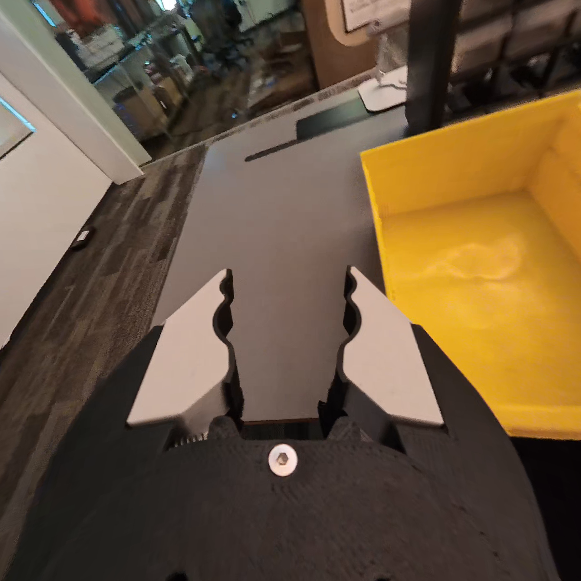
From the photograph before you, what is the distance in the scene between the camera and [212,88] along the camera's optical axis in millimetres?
3933

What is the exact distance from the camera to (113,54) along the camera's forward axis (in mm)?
2442

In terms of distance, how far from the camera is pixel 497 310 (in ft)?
0.83

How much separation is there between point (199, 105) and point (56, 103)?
6.281ft

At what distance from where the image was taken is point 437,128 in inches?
13.54

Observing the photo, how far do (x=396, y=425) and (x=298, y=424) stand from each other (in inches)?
9.73

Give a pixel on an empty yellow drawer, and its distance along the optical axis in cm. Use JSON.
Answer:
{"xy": [471, 251], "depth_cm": 29.6}

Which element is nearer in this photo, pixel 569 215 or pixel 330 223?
pixel 569 215

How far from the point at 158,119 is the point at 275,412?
3.78 metres

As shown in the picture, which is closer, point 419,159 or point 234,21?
point 419,159

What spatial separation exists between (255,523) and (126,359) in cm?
6.1

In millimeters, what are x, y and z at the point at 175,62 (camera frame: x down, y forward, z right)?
(-3507, 3744, -1759)

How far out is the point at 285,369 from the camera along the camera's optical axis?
0.29m

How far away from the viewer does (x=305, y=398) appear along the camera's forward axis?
10.57 inches

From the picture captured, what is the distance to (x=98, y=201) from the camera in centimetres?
273.0

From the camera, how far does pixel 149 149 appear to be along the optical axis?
10.921 feet

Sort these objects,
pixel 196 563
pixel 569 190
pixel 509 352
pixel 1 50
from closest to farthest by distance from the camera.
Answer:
pixel 196 563
pixel 509 352
pixel 569 190
pixel 1 50

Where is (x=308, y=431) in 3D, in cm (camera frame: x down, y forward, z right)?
(15.5, 26.9, 2.0)

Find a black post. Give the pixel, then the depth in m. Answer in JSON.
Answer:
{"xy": [431, 63], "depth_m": 0.304}

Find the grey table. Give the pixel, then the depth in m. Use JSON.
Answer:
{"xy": [273, 220], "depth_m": 0.451}
